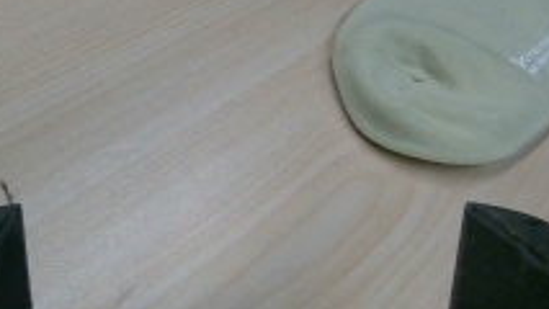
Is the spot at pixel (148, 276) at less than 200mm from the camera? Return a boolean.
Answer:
true
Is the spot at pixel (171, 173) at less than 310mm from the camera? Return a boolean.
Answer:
true
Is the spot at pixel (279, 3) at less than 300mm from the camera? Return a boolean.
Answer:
true
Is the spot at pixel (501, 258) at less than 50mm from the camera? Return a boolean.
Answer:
false
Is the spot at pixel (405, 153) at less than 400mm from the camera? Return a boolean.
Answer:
true
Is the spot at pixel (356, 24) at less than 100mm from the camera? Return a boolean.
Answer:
false
